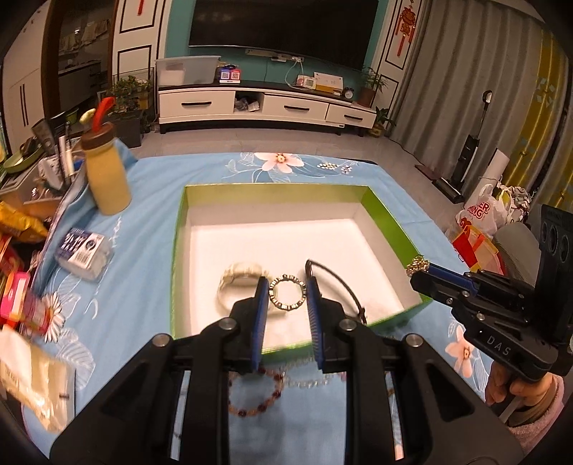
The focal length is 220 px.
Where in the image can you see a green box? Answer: column 178, row 229
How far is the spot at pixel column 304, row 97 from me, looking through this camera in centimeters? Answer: 163.8 centimetres or so.
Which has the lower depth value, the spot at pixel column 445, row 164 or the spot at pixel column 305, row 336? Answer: The spot at pixel column 305, row 336 is closer.
